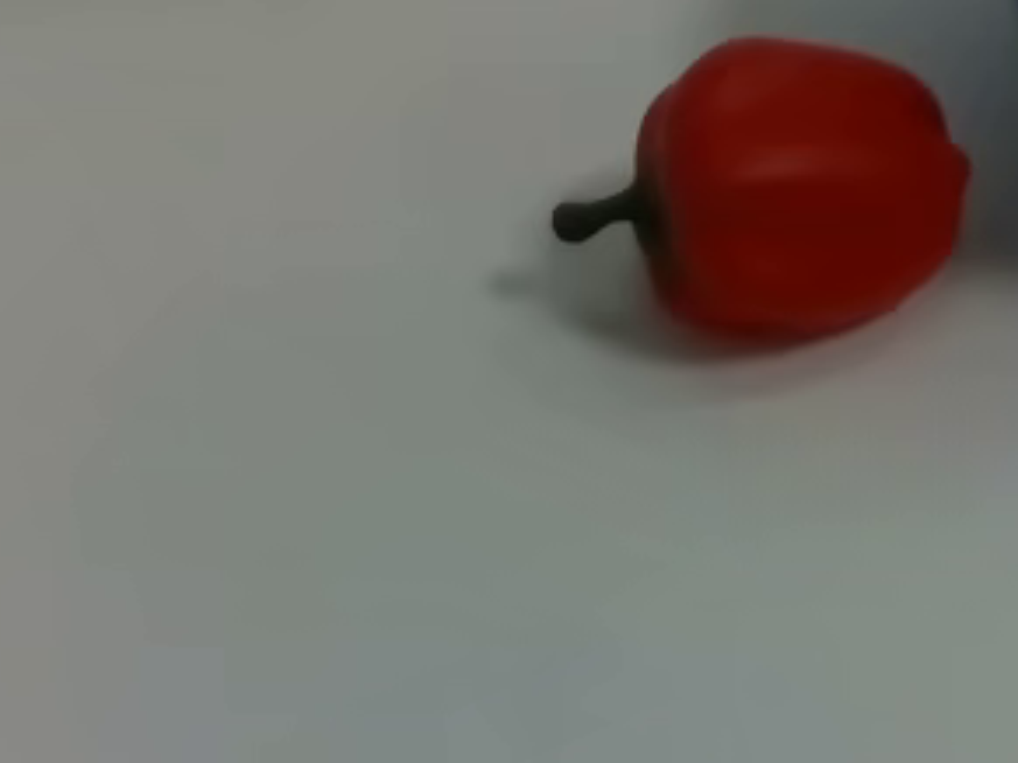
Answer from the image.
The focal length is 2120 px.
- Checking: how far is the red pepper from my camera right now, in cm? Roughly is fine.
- ~47 cm
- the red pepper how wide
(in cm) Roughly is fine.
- ~7 cm
